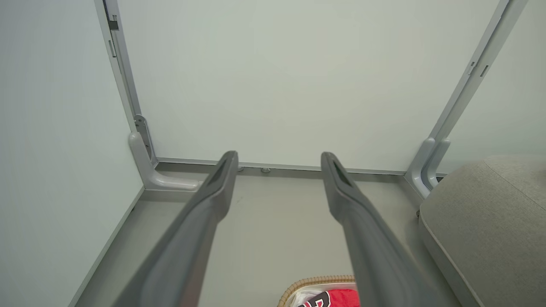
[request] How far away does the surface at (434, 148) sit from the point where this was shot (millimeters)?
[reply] about 766 mm
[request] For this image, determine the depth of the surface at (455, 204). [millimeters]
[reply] about 490 mm
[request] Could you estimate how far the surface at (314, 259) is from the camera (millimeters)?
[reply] about 585 mm
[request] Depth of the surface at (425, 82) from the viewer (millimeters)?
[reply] about 623 mm
